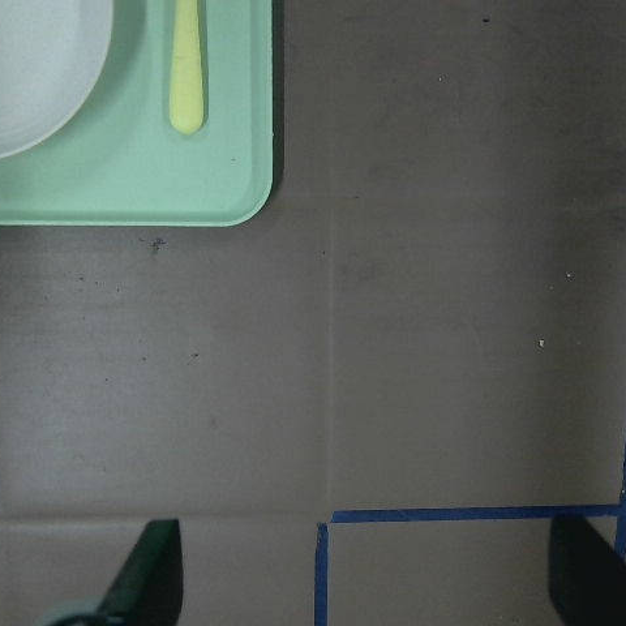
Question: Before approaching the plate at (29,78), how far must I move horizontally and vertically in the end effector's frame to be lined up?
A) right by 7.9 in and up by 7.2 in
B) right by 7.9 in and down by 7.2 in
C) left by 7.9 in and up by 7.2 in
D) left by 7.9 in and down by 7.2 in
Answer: C

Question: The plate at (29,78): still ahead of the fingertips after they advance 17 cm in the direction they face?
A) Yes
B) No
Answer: A

